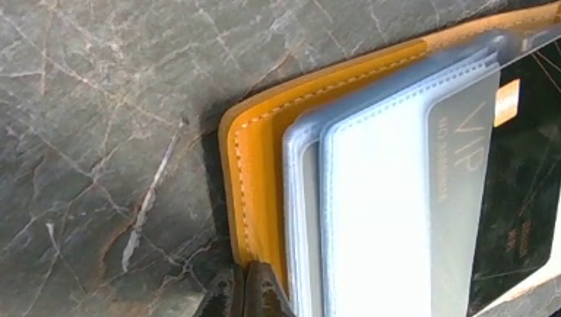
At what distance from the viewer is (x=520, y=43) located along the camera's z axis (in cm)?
16.1

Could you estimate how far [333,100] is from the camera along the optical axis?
137 mm

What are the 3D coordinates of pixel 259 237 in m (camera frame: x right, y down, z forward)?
(-0.005, 0.018, 0.140)

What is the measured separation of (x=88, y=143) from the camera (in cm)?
11.5

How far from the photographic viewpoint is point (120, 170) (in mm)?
121

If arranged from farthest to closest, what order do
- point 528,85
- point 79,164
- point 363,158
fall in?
point 528,85
point 363,158
point 79,164

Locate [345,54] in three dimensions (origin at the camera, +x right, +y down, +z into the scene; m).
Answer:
(0.014, -0.023, 0.143)

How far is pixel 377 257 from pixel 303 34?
0.193 ft

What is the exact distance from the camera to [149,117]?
0.121 meters

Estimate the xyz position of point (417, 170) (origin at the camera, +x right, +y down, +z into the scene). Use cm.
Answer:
(3.2, 0.3, 15.2)

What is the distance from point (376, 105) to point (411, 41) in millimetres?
25

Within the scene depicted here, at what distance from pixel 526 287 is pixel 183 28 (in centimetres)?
15.3

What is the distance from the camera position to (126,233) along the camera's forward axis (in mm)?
128

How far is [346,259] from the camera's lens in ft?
0.490

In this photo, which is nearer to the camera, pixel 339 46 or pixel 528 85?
pixel 339 46

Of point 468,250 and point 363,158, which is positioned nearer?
point 363,158

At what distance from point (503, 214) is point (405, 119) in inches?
2.36

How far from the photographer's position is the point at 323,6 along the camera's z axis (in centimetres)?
13.4

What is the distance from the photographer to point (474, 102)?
0.154m

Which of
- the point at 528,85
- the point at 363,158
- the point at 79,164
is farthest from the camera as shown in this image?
the point at 528,85

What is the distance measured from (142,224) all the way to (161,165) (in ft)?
0.044

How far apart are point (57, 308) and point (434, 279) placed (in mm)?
103

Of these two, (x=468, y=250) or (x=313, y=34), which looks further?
(x=468, y=250)
